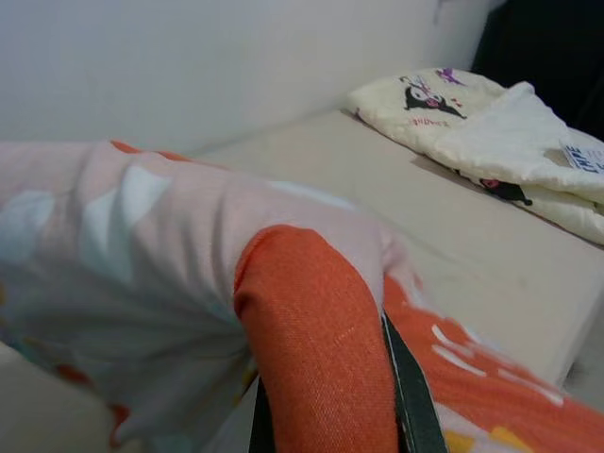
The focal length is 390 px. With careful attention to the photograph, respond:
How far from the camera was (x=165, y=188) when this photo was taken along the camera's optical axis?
0.364 feet

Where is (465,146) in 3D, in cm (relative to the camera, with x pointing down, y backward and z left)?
(-21.2, -102.6, -42.8)

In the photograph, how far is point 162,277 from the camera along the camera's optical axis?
95 millimetres

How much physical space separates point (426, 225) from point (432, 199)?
0.103 meters

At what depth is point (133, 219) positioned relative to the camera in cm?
10.5

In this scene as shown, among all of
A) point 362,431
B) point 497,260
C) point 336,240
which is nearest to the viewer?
point 362,431

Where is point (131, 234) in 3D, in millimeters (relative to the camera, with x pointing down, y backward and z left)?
(2, -103, 47)

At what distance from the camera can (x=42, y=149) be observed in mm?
144

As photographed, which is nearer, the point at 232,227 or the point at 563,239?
the point at 232,227

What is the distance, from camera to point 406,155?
108.0 centimetres

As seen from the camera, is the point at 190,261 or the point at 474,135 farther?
the point at 474,135

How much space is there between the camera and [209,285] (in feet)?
0.275

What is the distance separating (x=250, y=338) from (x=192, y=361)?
5.0cm

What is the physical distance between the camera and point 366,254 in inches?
3.18

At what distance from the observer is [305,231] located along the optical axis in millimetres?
77

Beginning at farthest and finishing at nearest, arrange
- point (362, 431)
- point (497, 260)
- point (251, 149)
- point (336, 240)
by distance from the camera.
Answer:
point (251, 149)
point (497, 260)
point (336, 240)
point (362, 431)

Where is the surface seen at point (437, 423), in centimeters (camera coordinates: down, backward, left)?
(3.1, -6.1, -2.1)

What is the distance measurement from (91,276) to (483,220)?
925 mm

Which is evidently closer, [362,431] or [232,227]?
[362,431]

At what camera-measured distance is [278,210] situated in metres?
0.089

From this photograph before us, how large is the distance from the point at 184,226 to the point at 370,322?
0.053 meters

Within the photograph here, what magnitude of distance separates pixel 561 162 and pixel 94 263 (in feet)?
3.995

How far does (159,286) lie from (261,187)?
0.037 meters
